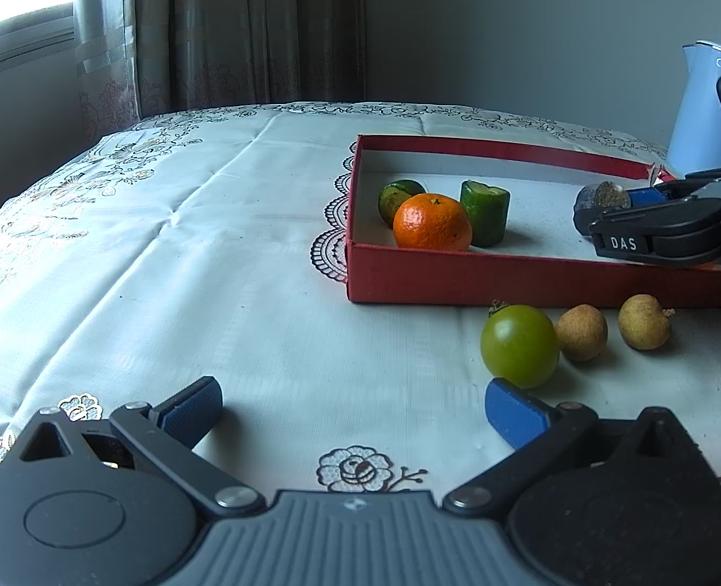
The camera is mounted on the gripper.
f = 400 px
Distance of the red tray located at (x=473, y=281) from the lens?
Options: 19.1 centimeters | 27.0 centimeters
19.1 centimeters
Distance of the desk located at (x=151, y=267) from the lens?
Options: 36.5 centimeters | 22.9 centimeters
22.9 centimeters
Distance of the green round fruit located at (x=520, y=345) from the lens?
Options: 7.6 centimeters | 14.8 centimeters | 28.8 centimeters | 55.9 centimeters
14.8 centimeters
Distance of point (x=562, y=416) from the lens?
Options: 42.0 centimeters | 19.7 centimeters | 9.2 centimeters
9.2 centimeters
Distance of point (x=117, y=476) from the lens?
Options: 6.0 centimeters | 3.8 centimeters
6.0 centimeters
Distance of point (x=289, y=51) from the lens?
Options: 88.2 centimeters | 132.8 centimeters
88.2 centimeters
